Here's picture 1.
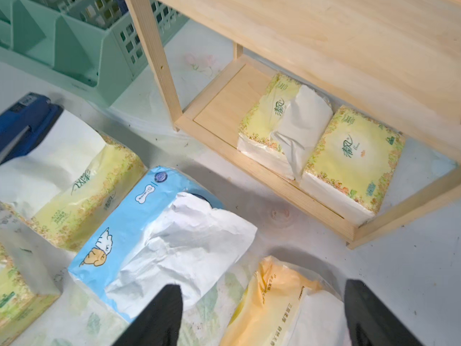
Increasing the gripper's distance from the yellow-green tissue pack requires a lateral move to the right.
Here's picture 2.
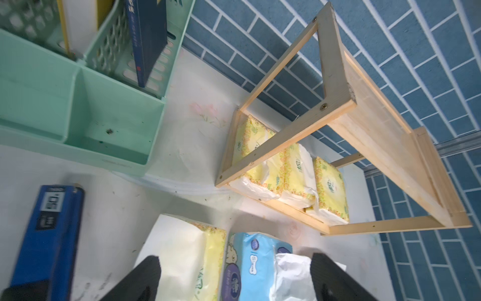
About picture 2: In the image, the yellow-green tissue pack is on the right.
